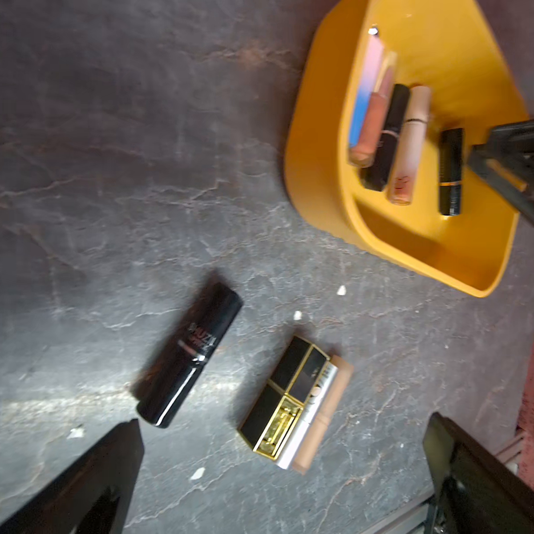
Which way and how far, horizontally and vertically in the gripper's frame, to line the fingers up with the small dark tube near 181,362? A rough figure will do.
left 55 mm, then down 28 mm
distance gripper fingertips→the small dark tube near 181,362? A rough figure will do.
86 mm
